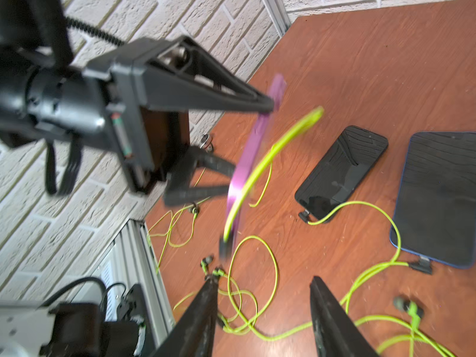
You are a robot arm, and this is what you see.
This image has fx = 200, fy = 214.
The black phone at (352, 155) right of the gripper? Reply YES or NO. YES
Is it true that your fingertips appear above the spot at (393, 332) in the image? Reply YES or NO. YES.
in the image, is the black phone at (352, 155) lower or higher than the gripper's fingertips In the image, the black phone at (352, 155) appears higher than the gripper's fingertips.
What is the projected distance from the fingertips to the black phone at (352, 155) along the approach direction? Looks like 21.5cm.
